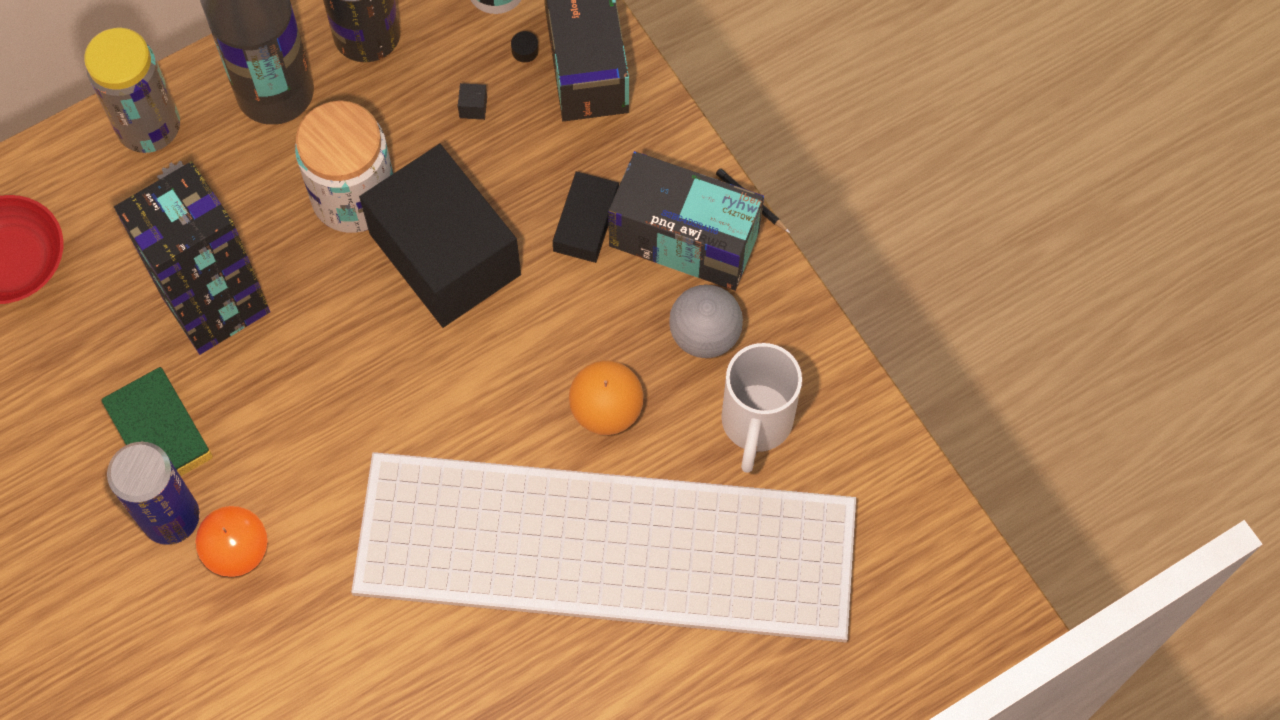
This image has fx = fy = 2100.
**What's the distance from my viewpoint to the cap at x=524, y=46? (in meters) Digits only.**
2.03

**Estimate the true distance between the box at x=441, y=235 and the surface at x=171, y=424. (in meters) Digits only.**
0.29

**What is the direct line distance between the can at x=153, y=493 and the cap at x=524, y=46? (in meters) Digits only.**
0.58

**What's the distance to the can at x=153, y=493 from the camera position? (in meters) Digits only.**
1.74

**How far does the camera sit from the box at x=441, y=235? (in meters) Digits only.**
1.88

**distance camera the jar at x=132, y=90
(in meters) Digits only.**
1.89

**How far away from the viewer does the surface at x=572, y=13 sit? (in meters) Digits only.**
1.98

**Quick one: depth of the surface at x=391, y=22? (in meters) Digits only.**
2.00

